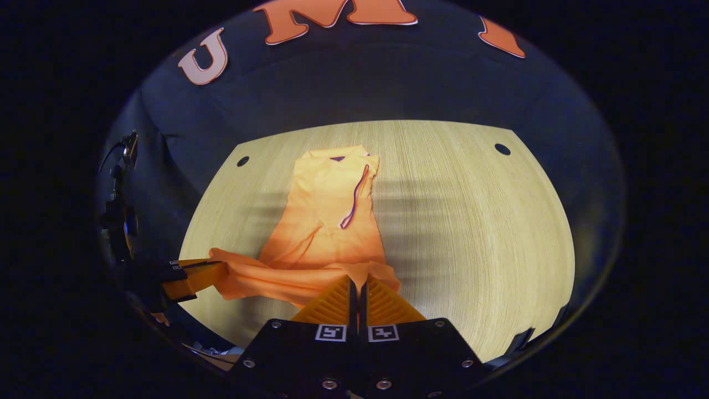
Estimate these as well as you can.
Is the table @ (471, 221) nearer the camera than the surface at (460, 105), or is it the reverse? the table @ (471, 221)
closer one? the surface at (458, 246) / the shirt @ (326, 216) the surface at (458, 246)
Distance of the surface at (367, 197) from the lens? ~345 mm
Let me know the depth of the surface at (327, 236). ~314 mm
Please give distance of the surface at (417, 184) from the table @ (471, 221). ~140 mm
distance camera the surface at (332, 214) ~336 mm
